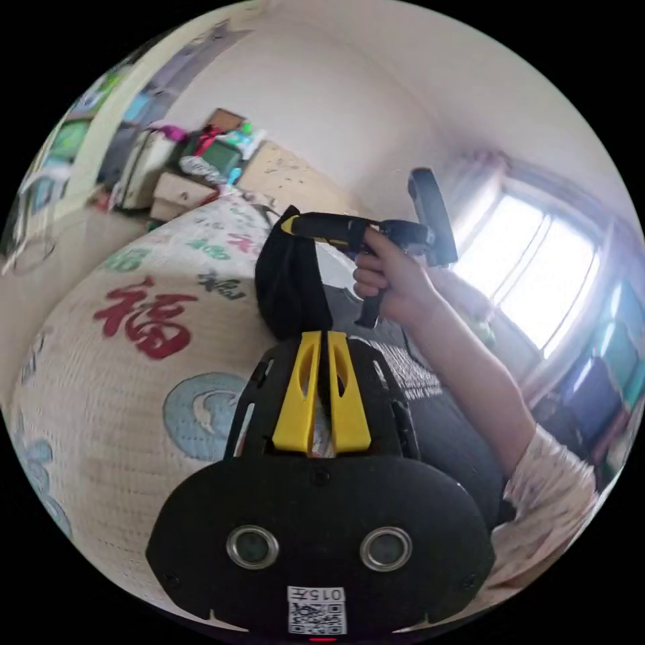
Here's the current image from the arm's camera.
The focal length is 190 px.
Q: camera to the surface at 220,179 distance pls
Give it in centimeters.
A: Around 118.1 centimeters
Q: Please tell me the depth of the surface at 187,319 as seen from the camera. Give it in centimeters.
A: Around 22.0 centimeters
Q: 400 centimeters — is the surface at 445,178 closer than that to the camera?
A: Yes
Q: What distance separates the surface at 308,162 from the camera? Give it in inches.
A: Around 67.5 inches
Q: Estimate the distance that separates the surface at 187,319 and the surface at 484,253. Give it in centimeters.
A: Around 297.1 centimeters
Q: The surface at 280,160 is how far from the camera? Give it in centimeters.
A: Around 159.0 centimeters
